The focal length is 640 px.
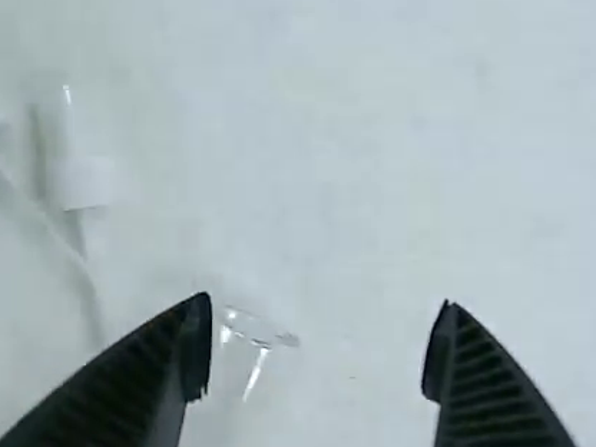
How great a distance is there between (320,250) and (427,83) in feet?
0.241

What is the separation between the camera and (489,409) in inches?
4.00

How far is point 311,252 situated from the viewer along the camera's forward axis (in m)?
0.240

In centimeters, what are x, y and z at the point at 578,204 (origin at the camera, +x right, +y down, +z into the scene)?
(10.8, -0.7, 25.7)

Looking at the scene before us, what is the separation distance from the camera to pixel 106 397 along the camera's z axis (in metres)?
0.102

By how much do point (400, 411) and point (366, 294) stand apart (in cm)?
4.8

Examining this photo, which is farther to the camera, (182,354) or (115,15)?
(115,15)

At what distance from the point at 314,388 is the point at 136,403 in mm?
149

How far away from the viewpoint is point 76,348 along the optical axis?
0.749ft

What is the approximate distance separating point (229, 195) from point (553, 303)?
0.133 meters

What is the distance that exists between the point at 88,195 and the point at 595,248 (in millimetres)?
194

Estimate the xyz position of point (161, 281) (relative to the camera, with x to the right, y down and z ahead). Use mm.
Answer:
(-50, 21, 232)

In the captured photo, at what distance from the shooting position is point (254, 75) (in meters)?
0.235

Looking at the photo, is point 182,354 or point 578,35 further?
point 578,35

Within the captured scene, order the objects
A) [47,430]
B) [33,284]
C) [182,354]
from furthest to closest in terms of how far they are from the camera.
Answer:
[33,284] > [182,354] > [47,430]

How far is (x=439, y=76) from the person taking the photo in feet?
0.808

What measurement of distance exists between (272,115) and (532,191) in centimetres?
10.4

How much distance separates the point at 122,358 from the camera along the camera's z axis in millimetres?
113

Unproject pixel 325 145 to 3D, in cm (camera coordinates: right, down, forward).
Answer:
(1.0, -2.9, 24.0)

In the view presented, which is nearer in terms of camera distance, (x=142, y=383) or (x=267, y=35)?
(x=142, y=383)

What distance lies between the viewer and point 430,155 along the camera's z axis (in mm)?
247

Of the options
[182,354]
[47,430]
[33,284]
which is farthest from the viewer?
[33,284]

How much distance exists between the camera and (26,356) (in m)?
0.226
